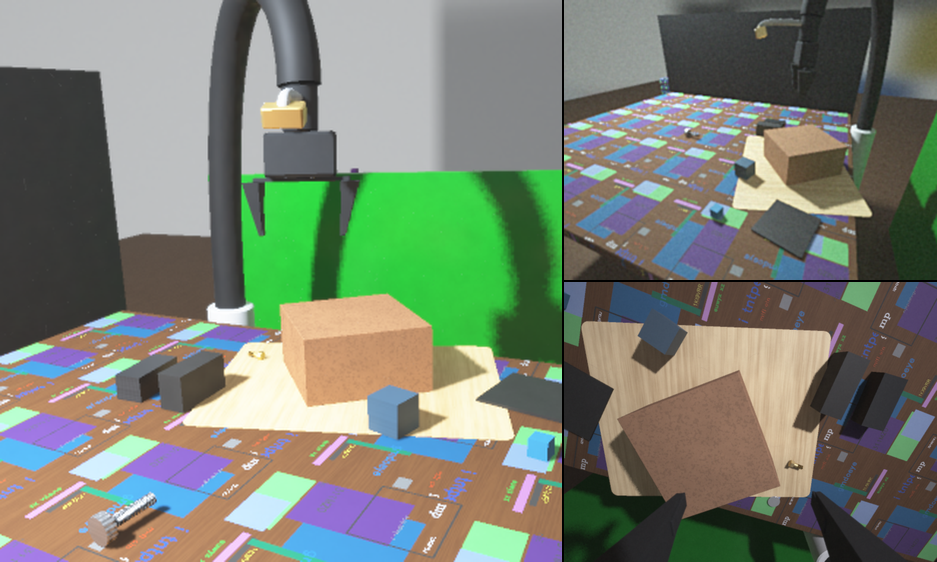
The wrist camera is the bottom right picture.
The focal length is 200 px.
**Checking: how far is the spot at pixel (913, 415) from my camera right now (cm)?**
37.5

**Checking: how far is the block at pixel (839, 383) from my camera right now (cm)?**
30.4

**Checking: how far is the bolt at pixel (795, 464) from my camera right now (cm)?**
38.5

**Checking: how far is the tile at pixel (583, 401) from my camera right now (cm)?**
34.4

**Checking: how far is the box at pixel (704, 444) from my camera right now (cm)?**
27.9

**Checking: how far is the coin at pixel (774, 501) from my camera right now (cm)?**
41.6

